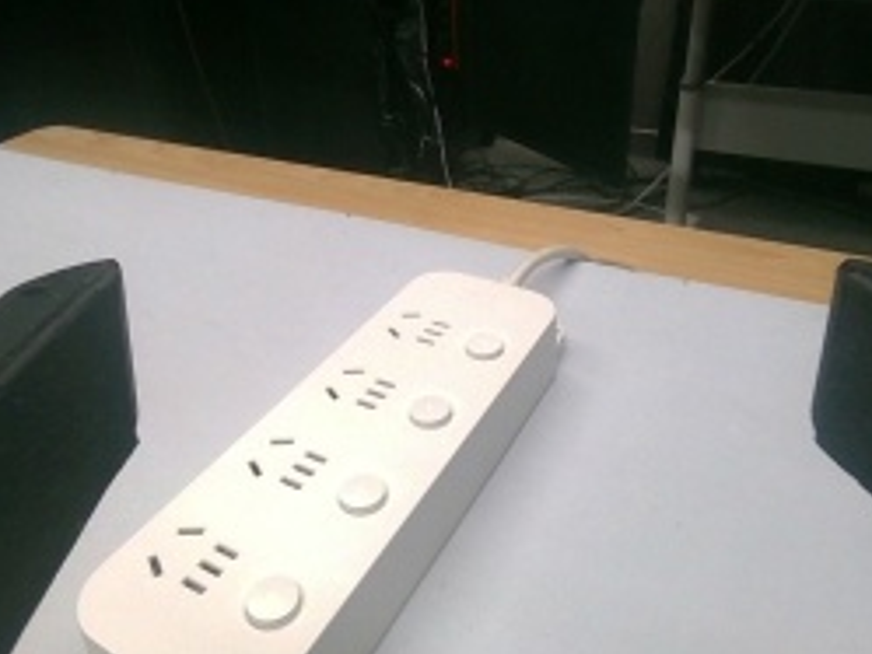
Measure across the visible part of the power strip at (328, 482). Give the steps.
Actual span ~ 7.3 cm
Endpoints: (267, 415), (418, 581)
Span in the image = sqrt((418 - 267)**2 + (581 - 415)**2) = 224 px
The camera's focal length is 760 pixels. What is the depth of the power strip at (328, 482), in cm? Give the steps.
Distance = focal length * actual span / span in the image = 760 * 7.3 / 224 = 24.8 cm
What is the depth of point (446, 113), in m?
2.25
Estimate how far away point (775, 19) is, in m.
1.74
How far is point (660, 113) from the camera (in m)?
2.03
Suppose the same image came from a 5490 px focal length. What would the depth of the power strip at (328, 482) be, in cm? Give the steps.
Distance = focal length * actual span / span in the image = 5490 * 7.3 / 224 = 178.9 cm
